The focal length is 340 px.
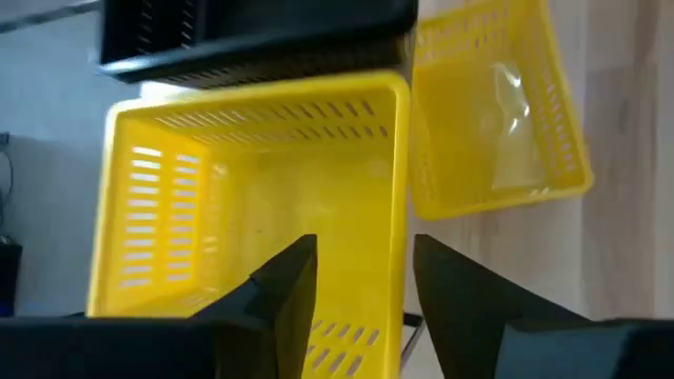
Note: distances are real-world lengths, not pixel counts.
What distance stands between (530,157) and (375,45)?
196 millimetres

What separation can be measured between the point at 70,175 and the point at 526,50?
1949 mm

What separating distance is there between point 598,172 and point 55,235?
206.9 cm

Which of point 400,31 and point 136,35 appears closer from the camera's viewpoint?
point 400,31

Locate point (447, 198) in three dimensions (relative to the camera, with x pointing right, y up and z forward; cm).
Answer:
(9.7, -0.6, 30.7)

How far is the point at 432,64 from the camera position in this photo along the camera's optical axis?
0.318 metres

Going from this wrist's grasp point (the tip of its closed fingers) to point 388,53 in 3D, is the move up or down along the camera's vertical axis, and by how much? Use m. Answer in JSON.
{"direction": "up", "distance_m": 0.085}

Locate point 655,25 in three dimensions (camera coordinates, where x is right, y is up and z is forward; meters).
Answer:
(0.238, 0.125, 0.254)

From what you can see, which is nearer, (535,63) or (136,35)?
(136,35)

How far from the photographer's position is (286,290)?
6.7cm

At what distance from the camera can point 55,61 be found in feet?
5.613

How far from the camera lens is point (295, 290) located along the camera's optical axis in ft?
0.228

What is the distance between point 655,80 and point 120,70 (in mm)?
366

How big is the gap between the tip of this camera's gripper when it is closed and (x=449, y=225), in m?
0.217

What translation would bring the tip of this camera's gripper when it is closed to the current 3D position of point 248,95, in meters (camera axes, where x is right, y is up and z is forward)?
(-0.056, 0.068, 0.063)

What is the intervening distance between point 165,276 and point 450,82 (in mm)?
287

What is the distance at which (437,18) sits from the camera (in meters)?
0.290

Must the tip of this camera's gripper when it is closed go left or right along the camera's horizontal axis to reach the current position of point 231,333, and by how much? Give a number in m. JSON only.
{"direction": "left", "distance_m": 0.022}

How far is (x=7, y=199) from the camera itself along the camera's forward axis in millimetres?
1786

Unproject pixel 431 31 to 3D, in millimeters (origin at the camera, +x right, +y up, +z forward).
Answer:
(85, 148, 312)

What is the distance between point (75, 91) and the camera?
163.2cm

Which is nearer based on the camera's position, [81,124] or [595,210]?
[595,210]

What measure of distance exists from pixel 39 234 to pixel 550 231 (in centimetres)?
215.5

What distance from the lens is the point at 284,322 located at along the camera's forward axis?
0.062 metres

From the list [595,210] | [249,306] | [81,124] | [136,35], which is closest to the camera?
[249,306]

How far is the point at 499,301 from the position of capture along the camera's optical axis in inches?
2.50

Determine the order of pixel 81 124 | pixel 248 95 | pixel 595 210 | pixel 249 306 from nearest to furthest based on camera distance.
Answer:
pixel 249 306 → pixel 248 95 → pixel 595 210 → pixel 81 124
